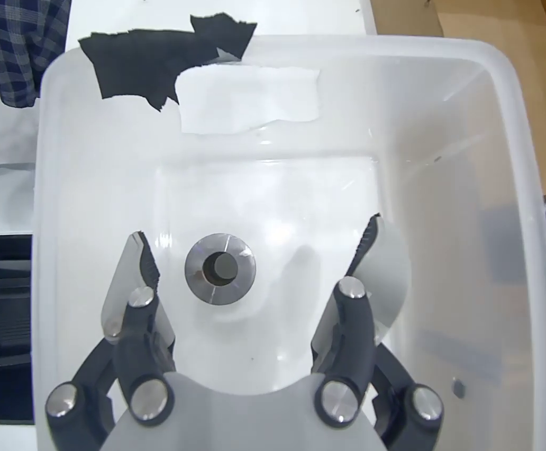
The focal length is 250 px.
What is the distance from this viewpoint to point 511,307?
107 millimetres

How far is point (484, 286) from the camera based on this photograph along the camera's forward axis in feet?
0.398

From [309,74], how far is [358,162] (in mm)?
104

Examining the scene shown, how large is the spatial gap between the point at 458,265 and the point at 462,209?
1.19 inches

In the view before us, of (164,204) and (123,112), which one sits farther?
(164,204)

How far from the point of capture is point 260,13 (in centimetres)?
21.1

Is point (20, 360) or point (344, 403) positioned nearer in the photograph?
point (344, 403)

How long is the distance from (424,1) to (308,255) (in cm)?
18.0

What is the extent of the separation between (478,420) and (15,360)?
2.232ft

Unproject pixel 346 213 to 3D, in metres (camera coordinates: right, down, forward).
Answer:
(0.054, -0.009, 0.195)

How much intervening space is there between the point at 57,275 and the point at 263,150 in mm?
142

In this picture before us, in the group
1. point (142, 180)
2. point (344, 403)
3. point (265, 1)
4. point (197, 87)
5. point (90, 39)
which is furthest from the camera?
point (265, 1)

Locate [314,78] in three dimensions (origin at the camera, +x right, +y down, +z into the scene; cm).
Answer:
(1.8, -6.5, 11.2)

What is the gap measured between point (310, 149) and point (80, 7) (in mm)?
238

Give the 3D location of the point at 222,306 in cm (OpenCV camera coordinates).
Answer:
(-3.7, 5.8, 17.9)

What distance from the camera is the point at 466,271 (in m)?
0.133

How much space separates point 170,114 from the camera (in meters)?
0.129

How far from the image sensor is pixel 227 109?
130mm

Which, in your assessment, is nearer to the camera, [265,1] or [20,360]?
[265,1]

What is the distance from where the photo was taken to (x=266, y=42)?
97 mm

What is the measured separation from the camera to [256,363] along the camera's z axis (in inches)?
6.94

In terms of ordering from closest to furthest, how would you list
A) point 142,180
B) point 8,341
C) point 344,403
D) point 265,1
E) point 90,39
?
point 344,403 < point 90,39 < point 142,180 < point 265,1 < point 8,341

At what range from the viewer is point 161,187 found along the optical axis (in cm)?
18.4
